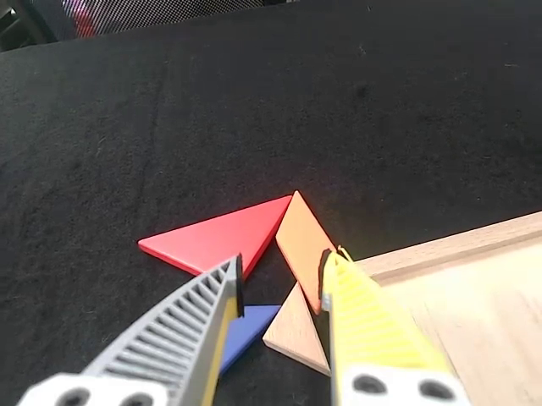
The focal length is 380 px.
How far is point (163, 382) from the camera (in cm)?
7.7
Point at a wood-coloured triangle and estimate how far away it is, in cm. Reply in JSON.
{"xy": [296, 334], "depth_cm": 17.8}
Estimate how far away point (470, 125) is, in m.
0.251
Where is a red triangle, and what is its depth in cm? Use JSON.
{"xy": [221, 238], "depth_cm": 21.1}
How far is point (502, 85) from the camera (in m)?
0.271
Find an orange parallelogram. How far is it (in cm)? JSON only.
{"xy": [301, 241], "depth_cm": 20.5}
